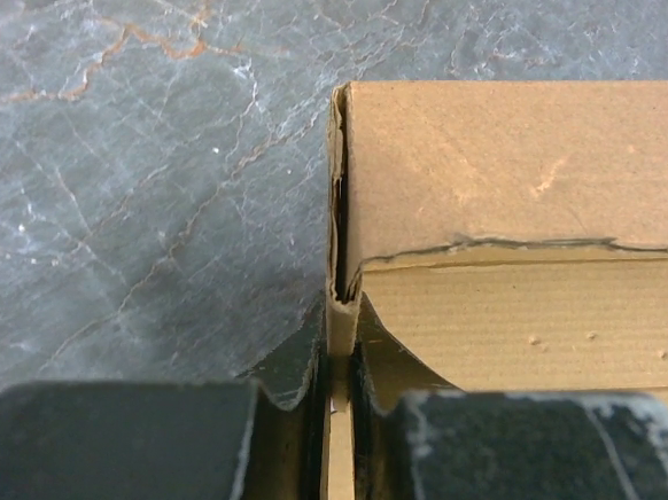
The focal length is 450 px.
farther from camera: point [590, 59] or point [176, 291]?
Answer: point [590, 59]
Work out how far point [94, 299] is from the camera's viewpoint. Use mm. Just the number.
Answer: 146
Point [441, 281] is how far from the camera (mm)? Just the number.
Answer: 174
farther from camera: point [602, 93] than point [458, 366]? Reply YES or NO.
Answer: NO
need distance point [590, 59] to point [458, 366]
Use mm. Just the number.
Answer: 230
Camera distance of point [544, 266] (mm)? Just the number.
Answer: 175
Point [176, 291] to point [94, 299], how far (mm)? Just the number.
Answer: 25
